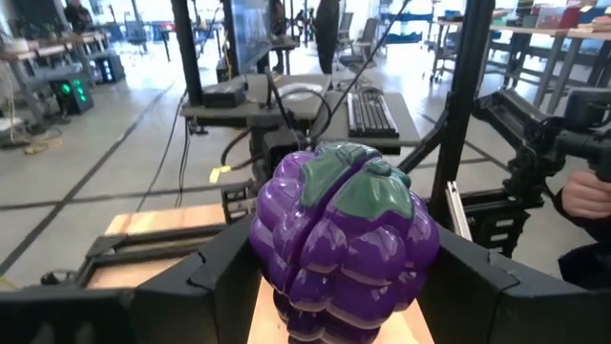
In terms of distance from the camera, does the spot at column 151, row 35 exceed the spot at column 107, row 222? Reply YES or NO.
YES.
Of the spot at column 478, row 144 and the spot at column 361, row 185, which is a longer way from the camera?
spot at column 478, row 144
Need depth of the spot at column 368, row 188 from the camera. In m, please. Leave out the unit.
0.07
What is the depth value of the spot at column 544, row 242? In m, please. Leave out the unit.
1.93
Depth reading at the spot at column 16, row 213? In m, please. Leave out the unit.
2.21
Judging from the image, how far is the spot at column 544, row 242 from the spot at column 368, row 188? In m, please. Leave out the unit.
2.41
